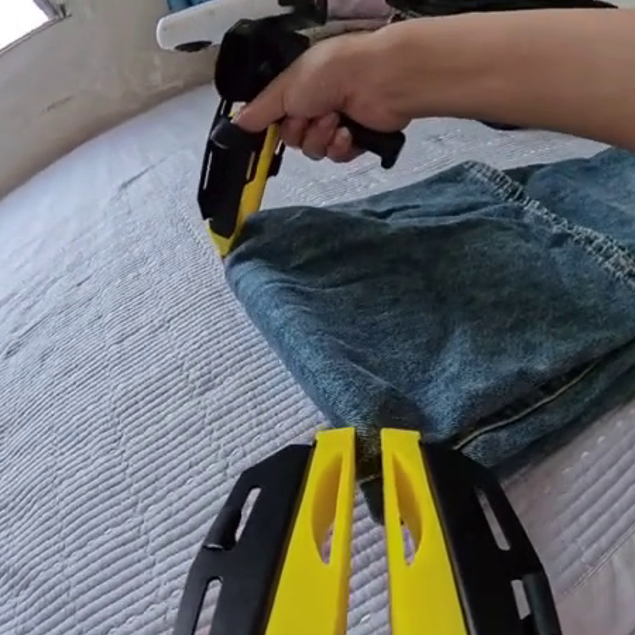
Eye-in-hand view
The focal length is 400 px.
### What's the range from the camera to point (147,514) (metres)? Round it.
0.23 metres.

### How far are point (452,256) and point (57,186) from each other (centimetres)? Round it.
126 centimetres.

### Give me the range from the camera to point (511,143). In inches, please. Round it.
21 inches.

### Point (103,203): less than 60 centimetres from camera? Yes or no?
No.

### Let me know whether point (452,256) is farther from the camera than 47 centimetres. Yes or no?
No.

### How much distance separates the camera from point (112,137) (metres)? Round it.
1.35 metres.

